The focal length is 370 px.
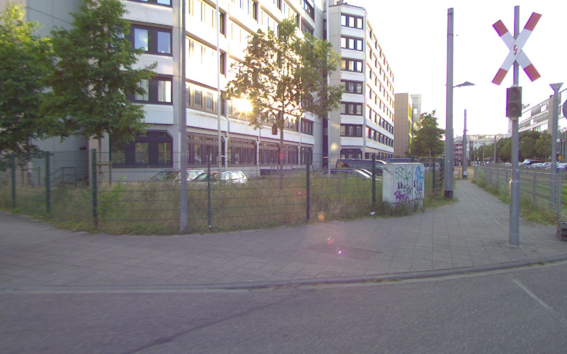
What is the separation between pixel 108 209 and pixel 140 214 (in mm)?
2018

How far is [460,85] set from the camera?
15022 millimetres

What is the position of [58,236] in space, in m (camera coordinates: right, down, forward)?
(-4.44, 1.13, 7.39)

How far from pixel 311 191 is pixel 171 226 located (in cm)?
427

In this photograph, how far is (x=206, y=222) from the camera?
8.18m

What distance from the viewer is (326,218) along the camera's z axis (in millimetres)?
9278

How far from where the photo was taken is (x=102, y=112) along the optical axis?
1225 centimetres

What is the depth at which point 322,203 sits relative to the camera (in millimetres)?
10100

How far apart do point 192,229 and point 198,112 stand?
20.4 metres

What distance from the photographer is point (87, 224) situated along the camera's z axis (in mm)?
8133

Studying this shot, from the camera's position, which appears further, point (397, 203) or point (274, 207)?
point (397, 203)

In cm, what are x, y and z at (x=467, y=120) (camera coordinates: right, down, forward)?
(1785, -530, 3590)

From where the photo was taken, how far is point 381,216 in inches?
394

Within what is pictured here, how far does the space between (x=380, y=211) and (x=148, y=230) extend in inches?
242

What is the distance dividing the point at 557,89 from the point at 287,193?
8748mm

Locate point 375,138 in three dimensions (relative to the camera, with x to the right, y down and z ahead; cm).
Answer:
(1654, -678, 6683)

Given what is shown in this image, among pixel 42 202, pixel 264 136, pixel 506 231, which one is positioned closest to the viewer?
pixel 506 231

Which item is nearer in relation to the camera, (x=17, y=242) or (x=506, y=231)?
(x=17, y=242)

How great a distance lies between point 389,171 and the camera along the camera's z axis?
10659 millimetres

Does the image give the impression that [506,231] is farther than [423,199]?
No

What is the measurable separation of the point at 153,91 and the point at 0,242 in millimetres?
19163

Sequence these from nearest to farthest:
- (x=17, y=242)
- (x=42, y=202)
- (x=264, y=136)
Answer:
(x=17, y=242) < (x=42, y=202) < (x=264, y=136)

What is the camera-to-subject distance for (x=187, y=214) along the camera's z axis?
327 inches
